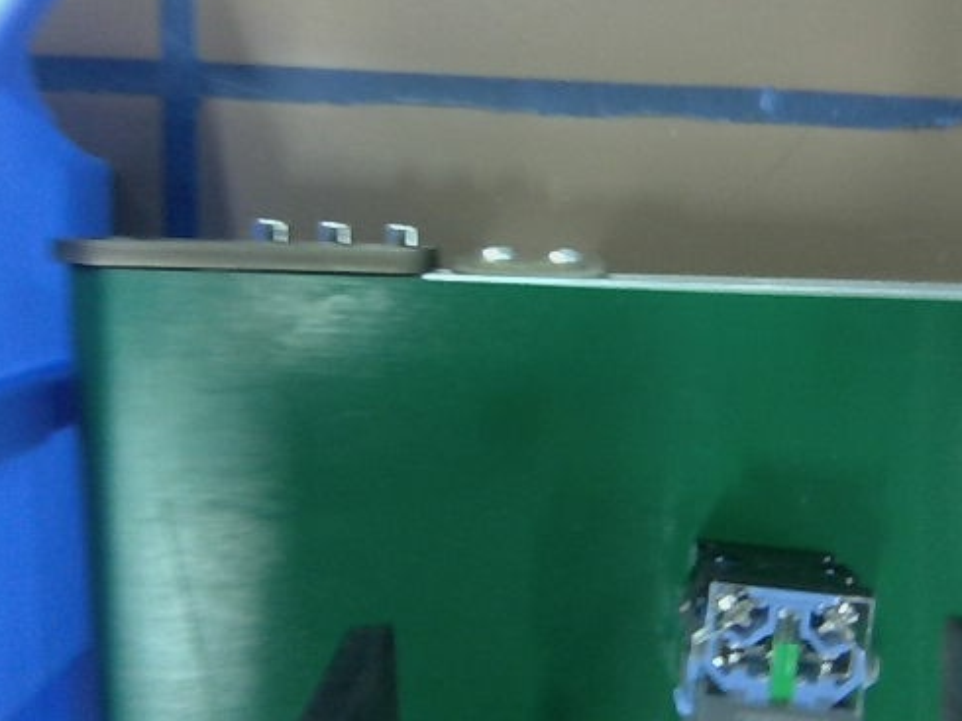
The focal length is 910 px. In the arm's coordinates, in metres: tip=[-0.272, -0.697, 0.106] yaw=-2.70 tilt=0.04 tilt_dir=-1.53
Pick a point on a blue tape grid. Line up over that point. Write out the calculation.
Blue tape grid: pixel (181, 79)
Spot straight below the gripper: (644, 562)
Gap right in the image ≈ -0.126 m
Gap up in the image ≈ 0.120 m
Image right, in the arm's axes = (cos(yaw), sin(yaw)) = (cos(-2.70), sin(-2.70)) = (-0.904, -0.427)
Image up, in the arm's axes = (-sin(yaw), cos(yaw)) = (0.427, -0.904)
Move = gap right * image right + gap up * image up = -0.126 * (-0.904, -0.427) + 0.120 * (0.427, -0.904) = (0.165, -0.055) m
New position = tip + move = (-0.272, -0.697) + (0.165, -0.055) = (-0.107, -0.752) m
Length of the move = sqrt(0.165^2 + (-0.055)^2) = 0.174 m
Lined up before moving (within 0.02 m)? 0.174 >= 0.02, so no
